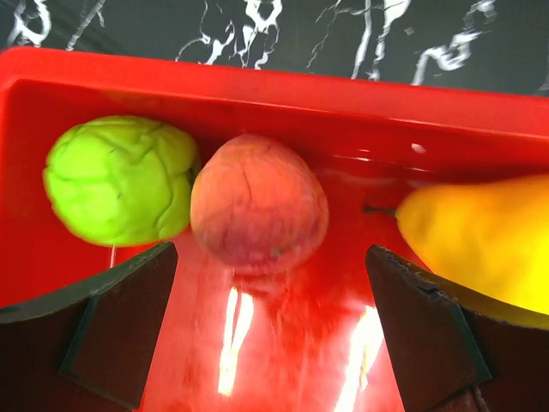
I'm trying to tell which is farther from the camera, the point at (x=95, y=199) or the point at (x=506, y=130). The point at (x=95, y=199) is further.
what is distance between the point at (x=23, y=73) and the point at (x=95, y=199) It's about 5.8 cm.
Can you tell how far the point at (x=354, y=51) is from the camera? Approximately 18.7 cm.
